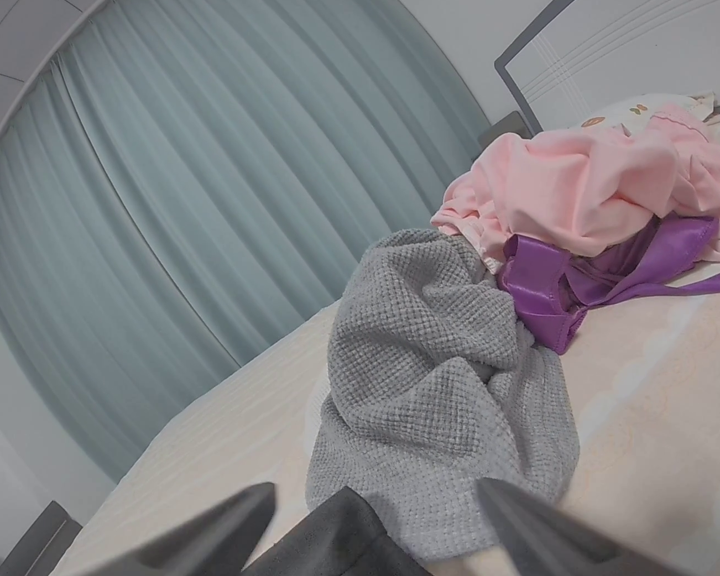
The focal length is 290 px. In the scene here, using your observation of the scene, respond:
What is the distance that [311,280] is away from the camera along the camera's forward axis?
1.328 m

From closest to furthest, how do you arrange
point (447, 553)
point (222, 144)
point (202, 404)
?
point (447, 553) < point (202, 404) < point (222, 144)

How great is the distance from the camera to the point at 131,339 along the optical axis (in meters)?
1.319

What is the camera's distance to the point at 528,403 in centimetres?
11.7

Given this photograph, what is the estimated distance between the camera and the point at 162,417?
1382 millimetres

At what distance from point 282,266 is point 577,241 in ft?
4.160

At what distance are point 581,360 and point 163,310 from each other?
1639mm

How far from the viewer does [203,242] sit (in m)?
1.281

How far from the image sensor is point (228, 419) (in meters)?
0.486

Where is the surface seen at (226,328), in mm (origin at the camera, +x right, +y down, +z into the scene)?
(-661, 184, 1331)

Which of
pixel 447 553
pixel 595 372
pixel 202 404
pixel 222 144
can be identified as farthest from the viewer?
pixel 222 144

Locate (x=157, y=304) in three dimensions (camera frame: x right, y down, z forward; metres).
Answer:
(-1.046, 0.049, 1.303)

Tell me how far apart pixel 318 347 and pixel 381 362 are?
1.440 feet

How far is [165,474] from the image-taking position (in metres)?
0.423

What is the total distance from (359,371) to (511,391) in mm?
72

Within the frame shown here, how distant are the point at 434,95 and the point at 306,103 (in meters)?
0.613

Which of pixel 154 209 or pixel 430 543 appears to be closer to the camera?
pixel 430 543

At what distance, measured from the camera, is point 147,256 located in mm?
1269

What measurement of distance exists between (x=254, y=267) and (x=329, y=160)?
59.6cm

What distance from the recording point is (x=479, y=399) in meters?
0.099

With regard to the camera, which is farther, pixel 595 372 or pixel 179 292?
pixel 179 292

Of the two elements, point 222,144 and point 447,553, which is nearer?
point 447,553

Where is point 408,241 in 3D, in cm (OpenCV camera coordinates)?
(3.0, -2.9, 17.4)
